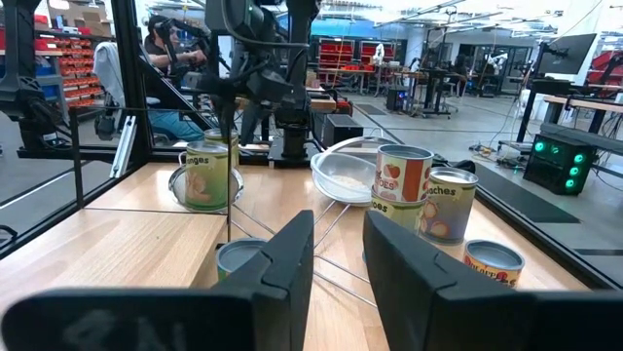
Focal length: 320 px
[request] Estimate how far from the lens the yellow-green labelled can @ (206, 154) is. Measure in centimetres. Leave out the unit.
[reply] 45.4
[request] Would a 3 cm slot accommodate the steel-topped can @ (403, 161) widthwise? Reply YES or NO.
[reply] NO
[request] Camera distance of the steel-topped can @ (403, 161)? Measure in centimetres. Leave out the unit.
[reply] 34.7
